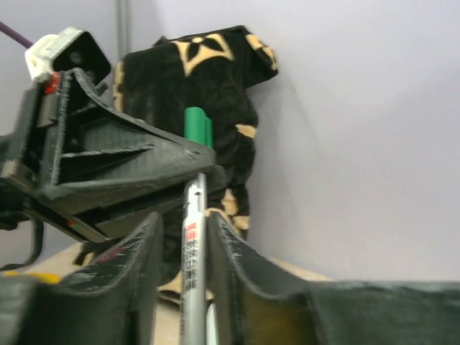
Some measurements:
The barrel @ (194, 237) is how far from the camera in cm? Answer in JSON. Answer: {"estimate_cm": 13.6}
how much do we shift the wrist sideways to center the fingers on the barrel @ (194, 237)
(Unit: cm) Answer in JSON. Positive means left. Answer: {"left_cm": -0.4}
